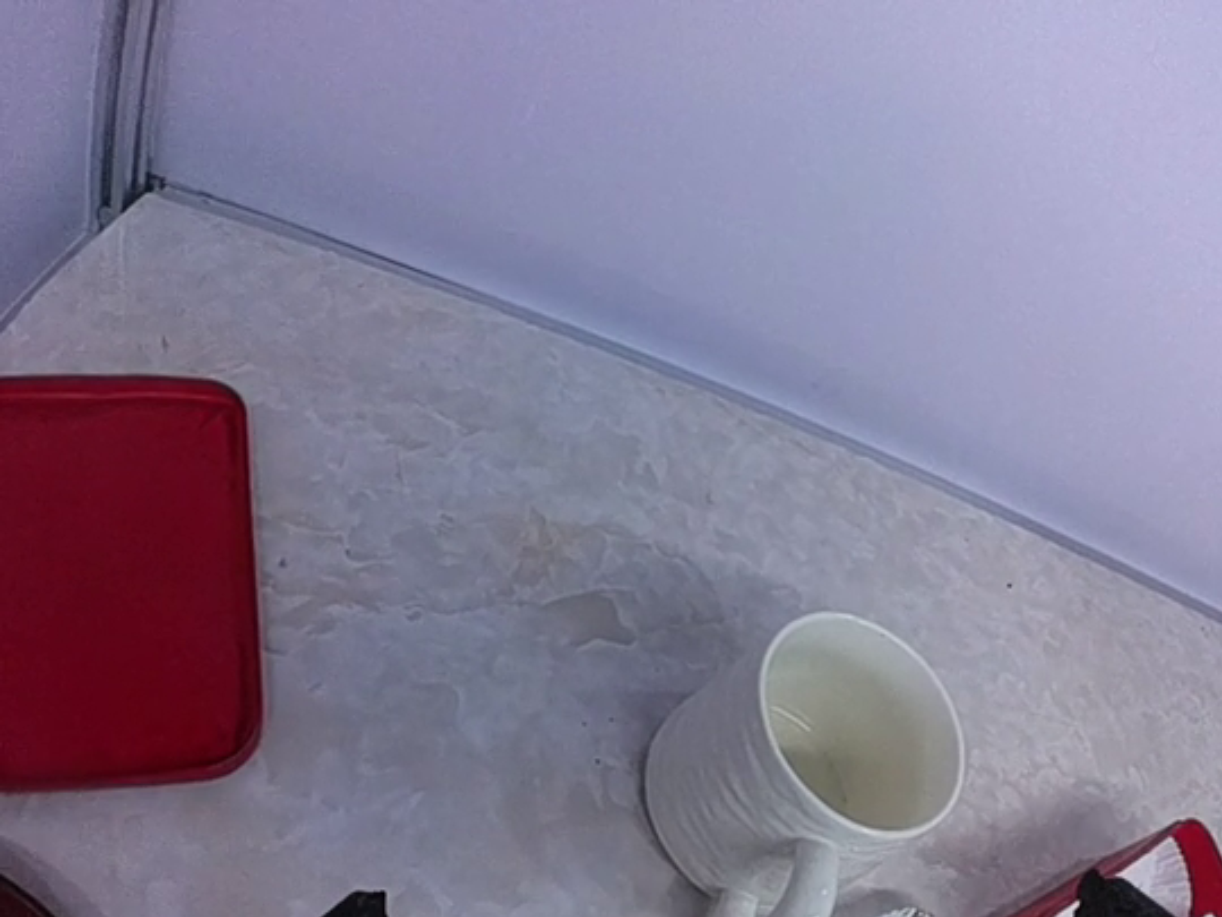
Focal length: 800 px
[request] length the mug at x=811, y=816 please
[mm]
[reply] around 123 millimeters
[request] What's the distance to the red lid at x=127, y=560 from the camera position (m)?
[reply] around 0.248 meters
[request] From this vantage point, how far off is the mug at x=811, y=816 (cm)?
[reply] around 24.1 centimeters
